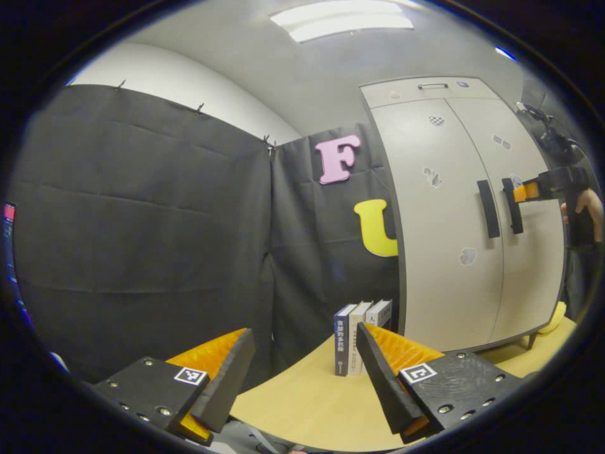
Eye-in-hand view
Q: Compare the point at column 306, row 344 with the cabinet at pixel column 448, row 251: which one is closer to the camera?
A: the cabinet at pixel column 448, row 251
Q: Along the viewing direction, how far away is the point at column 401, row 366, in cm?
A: 7.5 centimetres
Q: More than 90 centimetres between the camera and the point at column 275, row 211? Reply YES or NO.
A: YES
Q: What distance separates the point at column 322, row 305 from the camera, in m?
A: 1.119 metres
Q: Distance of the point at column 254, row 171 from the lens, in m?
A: 1.236 metres
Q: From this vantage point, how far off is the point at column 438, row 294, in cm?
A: 38.6 centimetres
